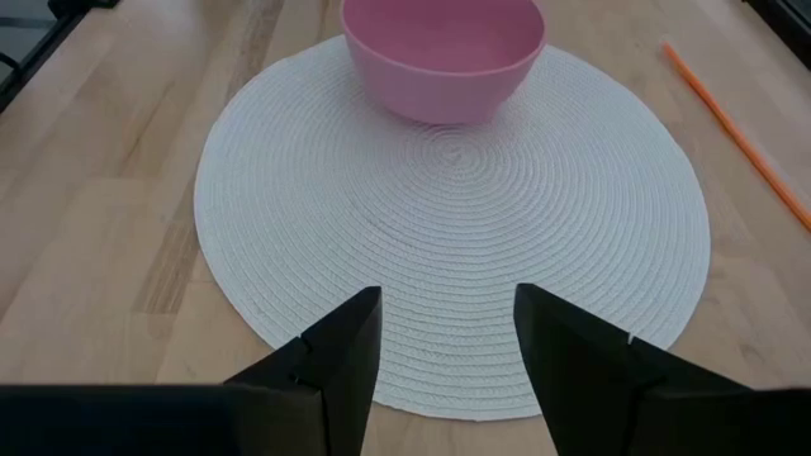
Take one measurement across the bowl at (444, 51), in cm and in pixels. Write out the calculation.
True size ≈ 11.8 cm
Edge pixels: (355, 62), (532, 62)
Size in the image = 532 − 355 = 177 px
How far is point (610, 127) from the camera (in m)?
0.341
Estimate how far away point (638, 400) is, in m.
0.058
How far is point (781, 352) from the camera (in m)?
0.239
